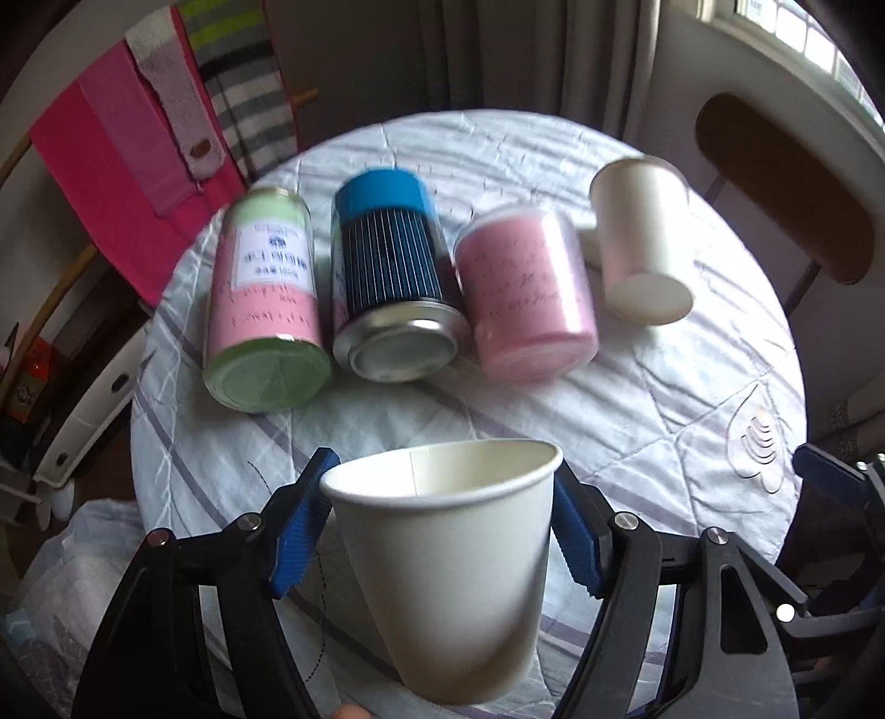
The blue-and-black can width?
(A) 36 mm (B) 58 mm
B
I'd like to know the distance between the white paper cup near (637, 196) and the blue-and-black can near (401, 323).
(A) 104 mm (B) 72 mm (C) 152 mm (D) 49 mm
C
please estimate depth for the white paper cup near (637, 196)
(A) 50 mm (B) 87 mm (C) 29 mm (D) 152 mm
D
